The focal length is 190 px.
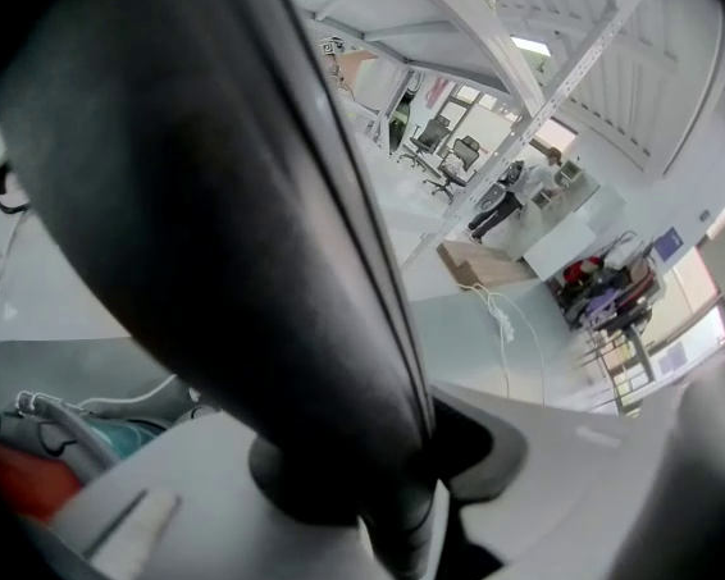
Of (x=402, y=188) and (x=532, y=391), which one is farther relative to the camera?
(x=532, y=391)

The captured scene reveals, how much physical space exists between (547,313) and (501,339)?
148.9 cm

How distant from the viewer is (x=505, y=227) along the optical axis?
104.50 inches

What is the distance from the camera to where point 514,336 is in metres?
0.986

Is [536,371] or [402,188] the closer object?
[402,188]

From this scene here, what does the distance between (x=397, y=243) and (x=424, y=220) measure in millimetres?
1183

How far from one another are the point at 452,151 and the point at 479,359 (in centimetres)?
362.0

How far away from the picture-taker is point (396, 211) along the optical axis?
37.9 centimetres

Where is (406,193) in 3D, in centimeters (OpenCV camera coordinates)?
(11.0, -24.6, 45.0)

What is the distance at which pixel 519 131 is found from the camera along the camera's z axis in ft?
0.834

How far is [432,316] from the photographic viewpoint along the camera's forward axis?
0.783m

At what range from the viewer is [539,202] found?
2.109 meters

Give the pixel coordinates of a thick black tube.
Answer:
(223, 240)

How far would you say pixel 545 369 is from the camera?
952 mm

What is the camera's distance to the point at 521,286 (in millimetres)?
1673

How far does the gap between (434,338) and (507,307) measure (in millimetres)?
894

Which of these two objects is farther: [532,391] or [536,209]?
[536,209]

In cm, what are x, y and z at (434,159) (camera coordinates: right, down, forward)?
(163.6, -306.2, 375.3)
